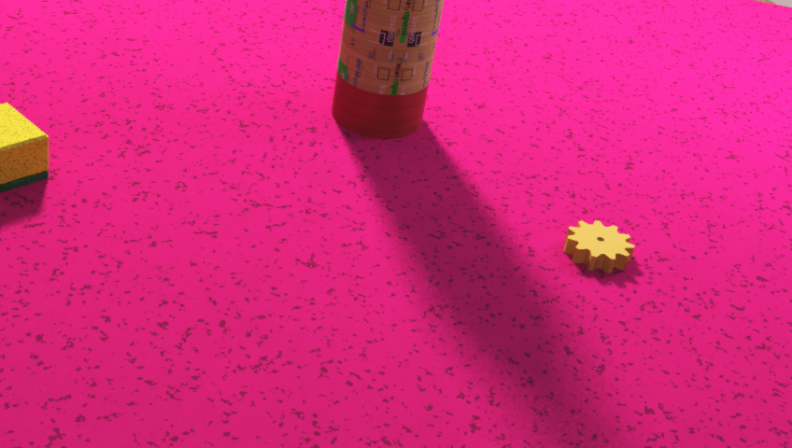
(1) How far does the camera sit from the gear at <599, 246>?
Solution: 96.0 cm
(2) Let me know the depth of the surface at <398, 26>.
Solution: 101.8 cm
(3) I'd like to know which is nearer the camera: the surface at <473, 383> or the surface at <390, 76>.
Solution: The surface at <473, 383>
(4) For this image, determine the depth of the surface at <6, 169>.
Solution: 92.2 cm
